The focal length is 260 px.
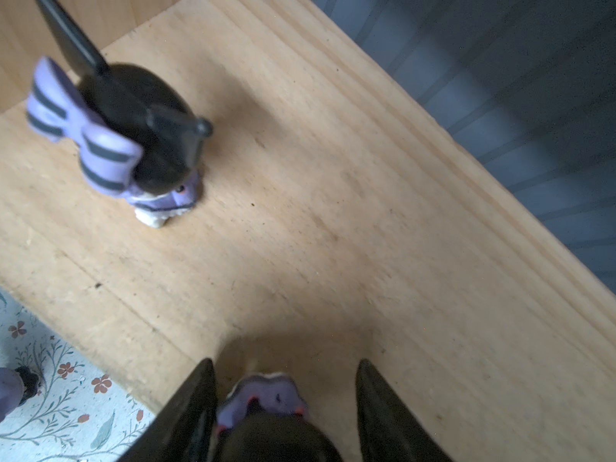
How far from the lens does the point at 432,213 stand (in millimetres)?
151

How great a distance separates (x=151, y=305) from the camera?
93 mm

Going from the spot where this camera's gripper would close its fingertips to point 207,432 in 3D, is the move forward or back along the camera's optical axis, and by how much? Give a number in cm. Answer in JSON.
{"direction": "back", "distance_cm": 2.0}

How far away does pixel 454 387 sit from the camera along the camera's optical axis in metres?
0.132

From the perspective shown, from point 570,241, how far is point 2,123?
56.5cm

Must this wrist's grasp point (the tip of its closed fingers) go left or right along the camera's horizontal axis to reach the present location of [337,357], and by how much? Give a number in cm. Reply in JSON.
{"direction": "right", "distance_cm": 2.2}

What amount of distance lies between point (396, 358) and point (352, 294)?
34 millimetres

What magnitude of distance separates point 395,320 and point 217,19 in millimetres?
169

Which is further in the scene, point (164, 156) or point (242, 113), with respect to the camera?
point (242, 113)

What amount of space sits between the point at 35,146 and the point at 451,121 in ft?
1.355

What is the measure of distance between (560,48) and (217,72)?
1.050ft

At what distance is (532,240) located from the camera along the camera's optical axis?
174mm

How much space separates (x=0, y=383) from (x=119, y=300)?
0.220m

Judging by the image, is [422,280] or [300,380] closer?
[300,380]

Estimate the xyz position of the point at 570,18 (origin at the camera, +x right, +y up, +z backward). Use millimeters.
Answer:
(226, 172, -241)

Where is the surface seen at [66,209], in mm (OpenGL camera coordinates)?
(-91, 8, -90)

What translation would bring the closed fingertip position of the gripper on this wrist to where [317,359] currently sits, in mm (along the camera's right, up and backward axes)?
(13, -2, -16)

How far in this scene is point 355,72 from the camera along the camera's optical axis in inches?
6.09

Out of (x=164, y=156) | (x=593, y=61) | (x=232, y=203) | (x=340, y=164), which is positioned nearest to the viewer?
(x=164, y=156)

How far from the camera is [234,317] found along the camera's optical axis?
0.337 ft

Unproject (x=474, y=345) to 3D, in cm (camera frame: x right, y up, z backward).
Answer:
(8.4, -5.4, -14.1)

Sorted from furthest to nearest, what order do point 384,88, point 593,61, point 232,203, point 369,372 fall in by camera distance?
1. point 593,61
2. point 384,88
3. point 232,203
4. point 369,372

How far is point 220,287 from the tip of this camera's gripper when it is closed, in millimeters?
39

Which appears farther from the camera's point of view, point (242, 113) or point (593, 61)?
point (593, 61)

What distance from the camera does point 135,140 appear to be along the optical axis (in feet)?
0.205

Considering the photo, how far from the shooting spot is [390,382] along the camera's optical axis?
0.121m

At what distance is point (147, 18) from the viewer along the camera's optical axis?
0.115 m
